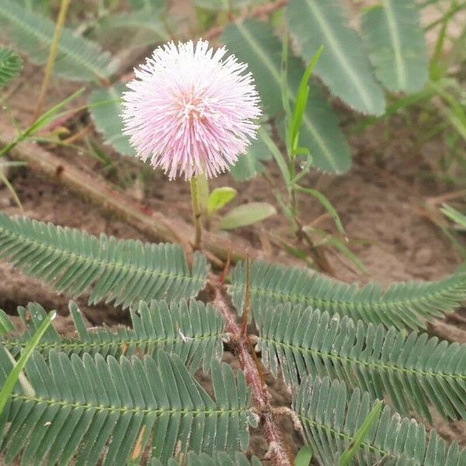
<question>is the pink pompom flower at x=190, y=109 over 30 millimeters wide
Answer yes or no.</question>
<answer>No</answer>
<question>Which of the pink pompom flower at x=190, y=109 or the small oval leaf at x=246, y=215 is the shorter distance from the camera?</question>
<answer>The pink pompom flower</answer>
